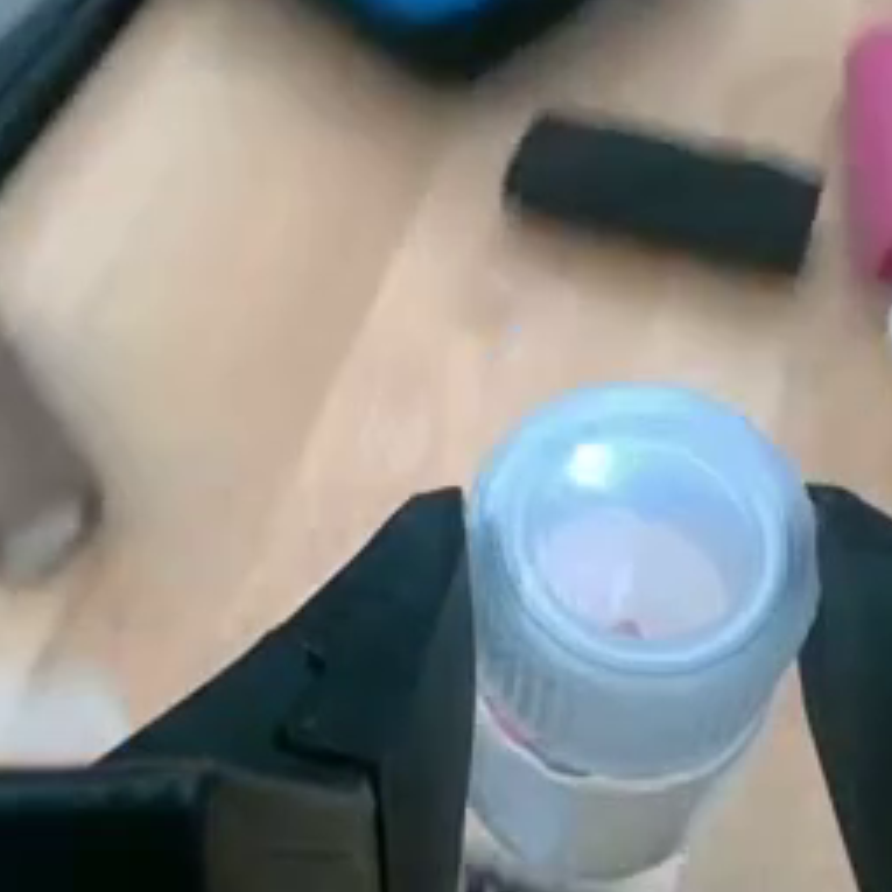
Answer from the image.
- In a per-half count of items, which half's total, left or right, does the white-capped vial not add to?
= left
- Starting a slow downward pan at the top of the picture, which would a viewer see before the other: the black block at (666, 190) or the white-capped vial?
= the black block
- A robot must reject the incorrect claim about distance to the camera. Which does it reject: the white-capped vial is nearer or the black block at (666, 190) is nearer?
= the black block is nearer
